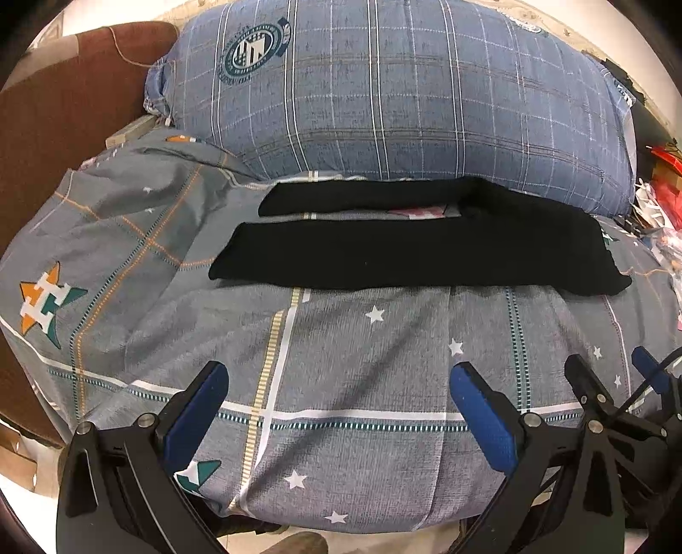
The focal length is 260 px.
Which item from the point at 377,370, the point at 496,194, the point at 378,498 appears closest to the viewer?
the point at 378,498

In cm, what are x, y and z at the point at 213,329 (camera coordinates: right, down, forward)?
(-11.7, 4.1, 22.3)

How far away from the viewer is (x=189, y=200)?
13.57 inches

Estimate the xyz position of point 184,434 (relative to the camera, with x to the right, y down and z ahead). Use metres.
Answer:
(-0.050, 0.048, 0.064)

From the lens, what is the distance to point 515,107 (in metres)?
0.35

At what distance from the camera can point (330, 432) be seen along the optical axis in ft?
0.57

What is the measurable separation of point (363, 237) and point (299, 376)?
0.16m

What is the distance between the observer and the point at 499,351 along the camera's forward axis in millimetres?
200

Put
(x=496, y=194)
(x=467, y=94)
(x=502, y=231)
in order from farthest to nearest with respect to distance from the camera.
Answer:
(x=467, y=94) → (x=496, y=194) → (x=502, y=231)

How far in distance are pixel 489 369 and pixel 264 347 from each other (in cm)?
19.4

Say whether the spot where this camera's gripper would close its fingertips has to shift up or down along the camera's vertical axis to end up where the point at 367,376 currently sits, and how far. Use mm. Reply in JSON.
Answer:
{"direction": "down", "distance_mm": 37}

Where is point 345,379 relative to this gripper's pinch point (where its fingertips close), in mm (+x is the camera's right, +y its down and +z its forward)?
(5, 38, 66)

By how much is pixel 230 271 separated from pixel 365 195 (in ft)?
0.68

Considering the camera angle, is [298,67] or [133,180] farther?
[298,67]

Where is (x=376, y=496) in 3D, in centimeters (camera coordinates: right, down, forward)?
(2.7, 15.3, 14.4)

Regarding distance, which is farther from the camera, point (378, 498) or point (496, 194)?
point (496, 194)

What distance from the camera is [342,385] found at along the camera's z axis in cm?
19.4

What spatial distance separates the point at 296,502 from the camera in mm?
144

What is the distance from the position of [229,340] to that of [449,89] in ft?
1.75

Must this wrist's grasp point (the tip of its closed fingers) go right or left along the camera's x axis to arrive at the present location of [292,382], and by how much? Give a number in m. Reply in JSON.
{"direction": "left", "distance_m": 0.036}

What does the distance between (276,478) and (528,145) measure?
66.2 centimetres

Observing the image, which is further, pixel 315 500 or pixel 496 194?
pixel 496 194

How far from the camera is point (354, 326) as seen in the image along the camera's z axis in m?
0.22

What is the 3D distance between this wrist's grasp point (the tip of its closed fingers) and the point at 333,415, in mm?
80

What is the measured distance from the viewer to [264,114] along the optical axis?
0.41 m

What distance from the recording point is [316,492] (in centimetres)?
14.8

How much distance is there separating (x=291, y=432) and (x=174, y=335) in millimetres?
149
